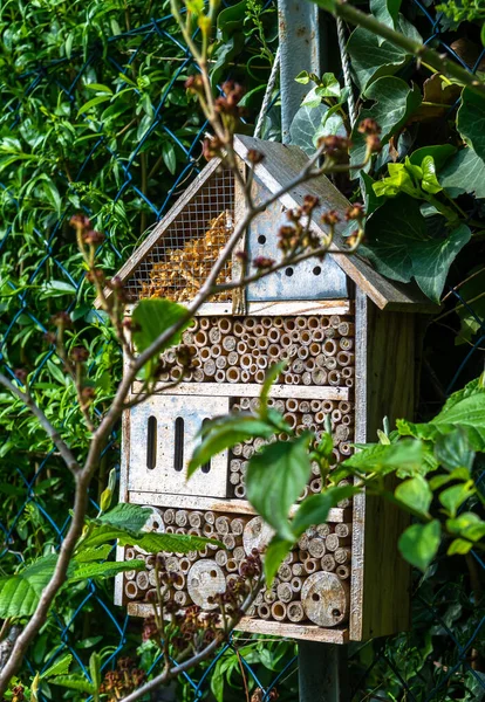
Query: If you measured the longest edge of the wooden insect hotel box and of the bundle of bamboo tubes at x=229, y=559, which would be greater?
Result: The wooden insect hotel box.
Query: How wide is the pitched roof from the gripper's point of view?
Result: 0.23 m.
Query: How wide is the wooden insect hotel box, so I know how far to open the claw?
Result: 0.25 m.
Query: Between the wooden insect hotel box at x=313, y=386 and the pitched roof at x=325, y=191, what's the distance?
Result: 0.18 m.
